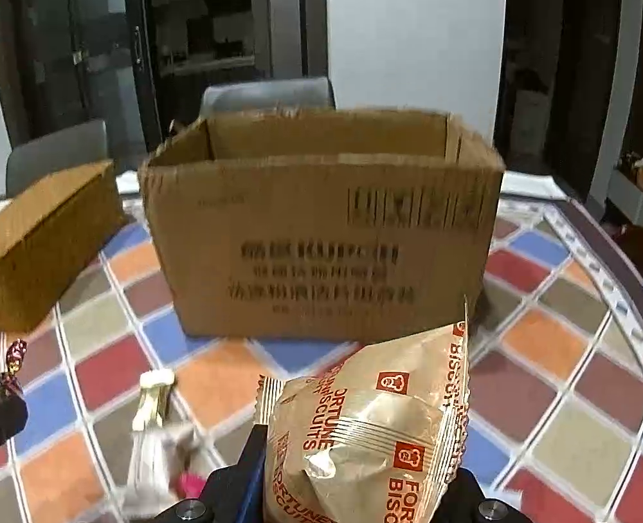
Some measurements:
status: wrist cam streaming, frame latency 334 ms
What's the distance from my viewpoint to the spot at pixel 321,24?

Close to 46.6 inches.

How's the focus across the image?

Packet fairly sharp, background softer

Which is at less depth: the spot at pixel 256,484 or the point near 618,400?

The nearer one is the spot at pixel 256,484.

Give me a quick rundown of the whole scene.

The gripper is at the bottom of the frame with a shiny tan packet with red lettering at its jaws. Behind it, an open cardboard box sits on a table with a colorful diamond-patterned cover, with another brown box to the left and some small wrapped items nearby. Grey chair backs and dark doorways are in the background.

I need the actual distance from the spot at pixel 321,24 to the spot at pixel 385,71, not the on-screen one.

Roughly 10.8 inches.

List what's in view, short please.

A tan packet with red print, two brown boxes, small wrapped items, a table with a patterned cover, grey chairs and the gripper.

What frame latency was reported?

334 ms

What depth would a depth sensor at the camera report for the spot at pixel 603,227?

I'd estimate 80.8 inches.

